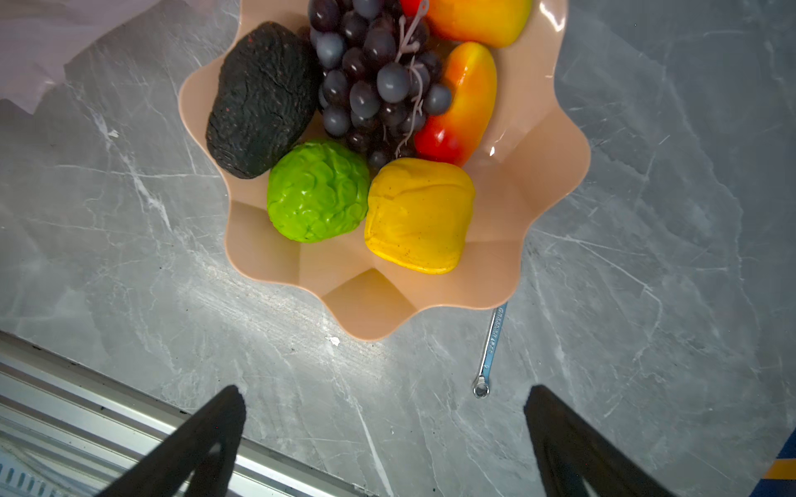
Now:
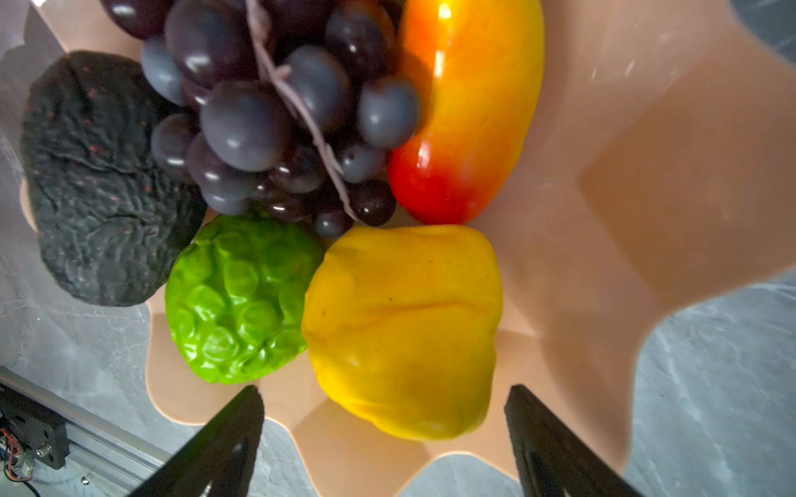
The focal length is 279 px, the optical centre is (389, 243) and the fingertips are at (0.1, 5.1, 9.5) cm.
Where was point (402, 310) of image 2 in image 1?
[434, 186]
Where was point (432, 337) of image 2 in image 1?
[445, 203]
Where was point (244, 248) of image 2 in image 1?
[341, 152]
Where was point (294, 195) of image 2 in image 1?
[375, 130]
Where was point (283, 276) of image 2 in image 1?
[360, 173]
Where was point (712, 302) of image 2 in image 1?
[555, 246]
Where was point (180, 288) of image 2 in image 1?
[304, 163]
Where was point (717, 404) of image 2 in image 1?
[557, 308]
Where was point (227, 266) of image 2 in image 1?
[335, 157]
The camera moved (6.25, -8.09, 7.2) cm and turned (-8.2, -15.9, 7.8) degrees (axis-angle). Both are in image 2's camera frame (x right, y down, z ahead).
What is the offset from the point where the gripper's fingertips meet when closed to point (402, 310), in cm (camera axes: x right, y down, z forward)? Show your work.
Same point in image 1: (434, 186)
Lens distortion: small
Corrected for the turn = (434, 186) rotated by (8.2, 15.9, -7.8) degrees = (511, 123)
Shift in y = 123 − 310 = -187 px
Pixels from centre = 123 − 243 = -120 px
Depth = (focal length × move down − pixels from centre × move ahead) ÷ shift = (279 × (-8.09) − (-120) × 7.2) ÷ (-187) = (-2257.11 − (-864)) ÷ (-187) = -1393.11 ÷ (-187) = 7.4 cm
Right of the camera = (x − centre x) × depth ÷ focal length = (402 − 389) × 7.4 ÷ 279 = 0.3 cm
Down from the camera = (y − centre y) × depth ÷ focal length = (310 − 243) × 7.4 ÷ 279 = 1.8 cm
Offset = (right, down, depth) − fingertips = (0.3, 1.8, 7.4) − (0.1, 5.1, 9.5) = (0.2, -3.3, -2.1) cm
Is that point where the fingertips would close? no
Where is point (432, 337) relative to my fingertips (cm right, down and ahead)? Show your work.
Same point in image 1: (445, 203)
Lens distortion: small
Corrected for the turn = (445, 203) rotated by (8.2, 15.9, -7.8) degrees = (526, 140)
Shift in y = 140 − 337 = -197 px
Pixels from centre = 140 − 243 = -103 px
Depth = (focal length × move down − pixels from centre × move ahead) ÷ shift = (279 × (-8.09) − (-103) × 7.2) ÷ (-197) = (-2257.11 − (-741.6)) ÷ (-197) = -1515.51 ÷ (-197) = 7.7 cm
Right of the camera ≈ 1.2 cm
Down from the camera ≈ 2.4 cm
Offset = (right, down, depth) − fingertips = (1.2, 2.4, 7.7) − (0.1, 5.1, 9.5) = (1.1, -2.7, -1.8) cm
Is that point where the fingertips would close? no
